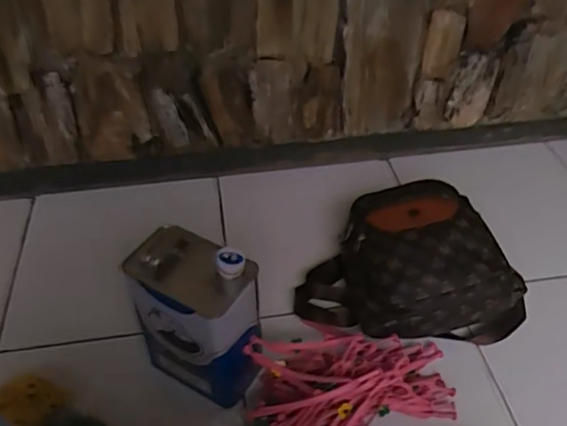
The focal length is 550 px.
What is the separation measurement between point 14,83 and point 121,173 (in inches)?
10.31

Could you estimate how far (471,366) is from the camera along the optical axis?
87.9 cm

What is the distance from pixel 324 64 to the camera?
106.3 centimetres

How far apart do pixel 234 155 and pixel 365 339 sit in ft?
1.643

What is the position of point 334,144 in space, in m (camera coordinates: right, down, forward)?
(0.110, -0.149, 1.188)

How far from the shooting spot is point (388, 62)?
1086 mm

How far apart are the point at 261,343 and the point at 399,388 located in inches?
8.33

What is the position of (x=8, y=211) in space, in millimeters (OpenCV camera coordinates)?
(-571, -4, 1138)

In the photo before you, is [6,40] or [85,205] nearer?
[6,40]

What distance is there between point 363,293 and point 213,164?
45.7cm

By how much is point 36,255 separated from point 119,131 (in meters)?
0.349

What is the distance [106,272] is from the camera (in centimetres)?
124.0

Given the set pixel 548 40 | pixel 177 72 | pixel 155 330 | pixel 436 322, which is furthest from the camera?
pixel 548 40

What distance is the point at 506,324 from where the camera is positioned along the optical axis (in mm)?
914

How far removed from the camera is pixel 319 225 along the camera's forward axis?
4.007ft

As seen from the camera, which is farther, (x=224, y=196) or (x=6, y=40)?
(x=224, y=196)

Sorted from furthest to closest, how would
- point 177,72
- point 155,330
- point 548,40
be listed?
point 548,40, point 177,72, point 155,330

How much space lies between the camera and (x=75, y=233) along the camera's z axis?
1192 mm

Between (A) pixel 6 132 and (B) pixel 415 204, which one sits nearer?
(B) pixel 415 204

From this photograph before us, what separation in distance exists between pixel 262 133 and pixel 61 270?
54.1 cm

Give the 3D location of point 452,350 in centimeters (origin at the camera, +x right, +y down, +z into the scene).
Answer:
(27.6, 22.5, 89.1)

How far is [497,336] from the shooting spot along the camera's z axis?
90.5cm

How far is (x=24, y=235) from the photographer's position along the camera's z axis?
117.3 centimetres
